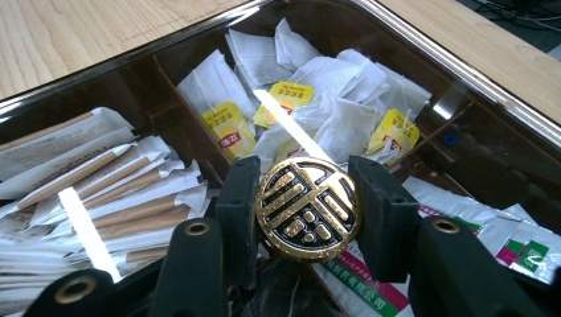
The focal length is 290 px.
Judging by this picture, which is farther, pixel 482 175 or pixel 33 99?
pixel 482 175

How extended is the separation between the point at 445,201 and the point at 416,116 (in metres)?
0.056

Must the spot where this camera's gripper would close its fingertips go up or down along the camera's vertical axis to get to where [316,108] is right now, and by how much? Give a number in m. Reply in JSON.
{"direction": "up", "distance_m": 0.034}

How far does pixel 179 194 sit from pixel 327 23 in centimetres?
15.0

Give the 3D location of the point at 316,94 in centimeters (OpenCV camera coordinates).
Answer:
(2.0, -3.4, 15.1)

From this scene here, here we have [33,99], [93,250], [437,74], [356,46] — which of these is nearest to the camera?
[93,250]

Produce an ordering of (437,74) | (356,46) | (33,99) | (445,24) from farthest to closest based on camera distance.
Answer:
(445,24) > (356,46) > (437,74) > (33,99)

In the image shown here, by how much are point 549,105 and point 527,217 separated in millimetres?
152

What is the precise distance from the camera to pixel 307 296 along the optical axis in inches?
4.16

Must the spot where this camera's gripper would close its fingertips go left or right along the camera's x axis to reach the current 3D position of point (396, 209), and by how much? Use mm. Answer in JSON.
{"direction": "right", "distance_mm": 20}

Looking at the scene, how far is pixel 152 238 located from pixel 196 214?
2.1cm

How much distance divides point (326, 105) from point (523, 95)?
0.676 ft

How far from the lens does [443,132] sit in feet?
0.564

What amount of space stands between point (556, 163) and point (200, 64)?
0.627ft

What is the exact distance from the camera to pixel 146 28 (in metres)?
0.252

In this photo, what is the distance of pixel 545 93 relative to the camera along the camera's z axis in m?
0.244

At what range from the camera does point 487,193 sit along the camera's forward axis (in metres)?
0.170

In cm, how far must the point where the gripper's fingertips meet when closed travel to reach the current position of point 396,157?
5.5

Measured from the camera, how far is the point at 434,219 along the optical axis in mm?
70

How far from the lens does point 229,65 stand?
178mm

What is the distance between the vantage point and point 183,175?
0.475 ft

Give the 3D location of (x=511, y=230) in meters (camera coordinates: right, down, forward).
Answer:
(0.103, 0.032, 0.126)

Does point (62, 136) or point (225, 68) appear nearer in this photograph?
point (62, 136)

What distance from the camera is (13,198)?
131 mm

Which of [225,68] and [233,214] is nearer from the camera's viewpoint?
[233,214]

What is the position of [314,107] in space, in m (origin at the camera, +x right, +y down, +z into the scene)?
(0.018, -0.026, 0.146)

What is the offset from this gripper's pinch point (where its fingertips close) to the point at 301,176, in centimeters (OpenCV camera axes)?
(-0.2, -0.3, -1.9)
